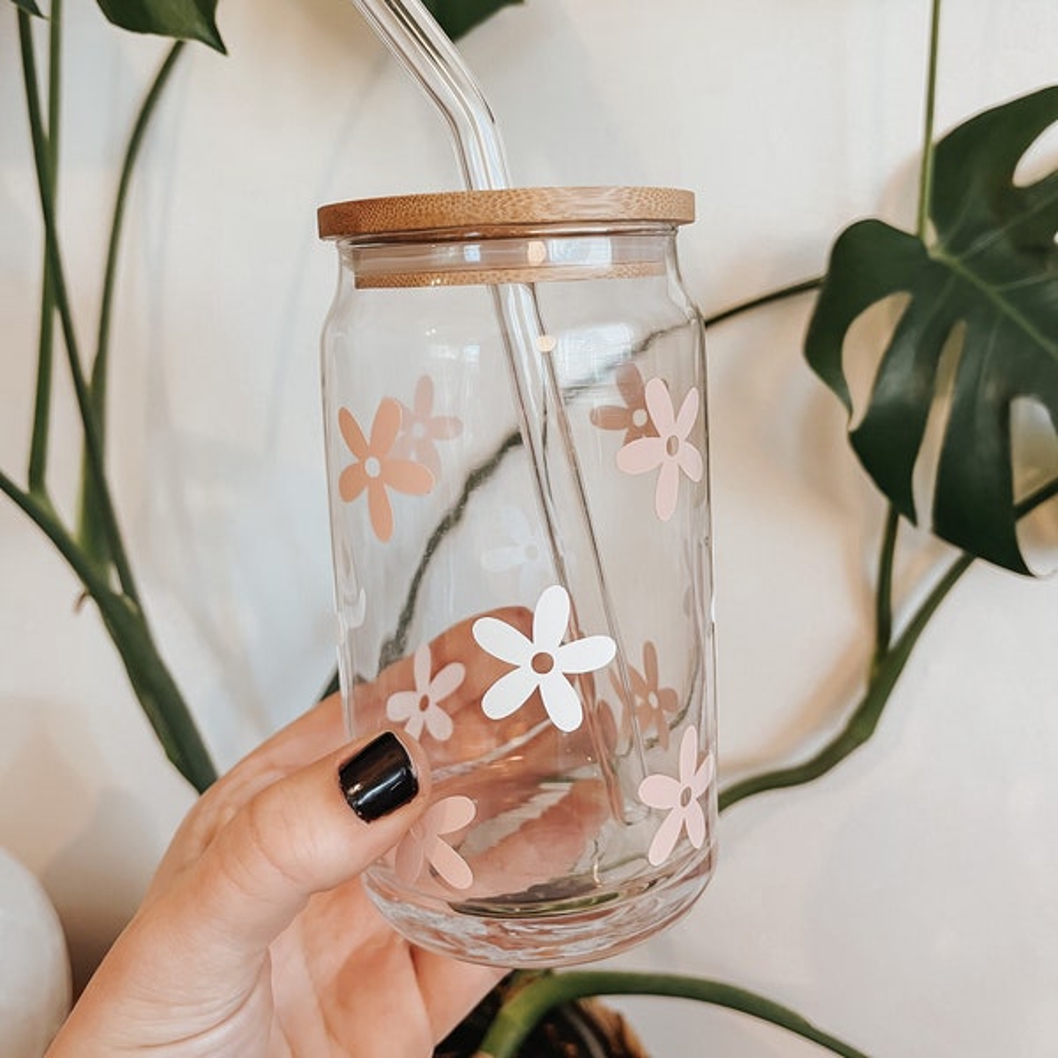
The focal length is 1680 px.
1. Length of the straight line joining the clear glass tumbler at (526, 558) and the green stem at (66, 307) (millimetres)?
around 195 millimetres
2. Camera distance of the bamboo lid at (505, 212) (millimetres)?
around 303 millimetres
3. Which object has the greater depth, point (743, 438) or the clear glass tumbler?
point (743, 438)
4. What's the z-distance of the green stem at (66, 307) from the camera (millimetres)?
around 475 millimetres
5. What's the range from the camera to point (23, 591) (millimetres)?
around 511 millimetres
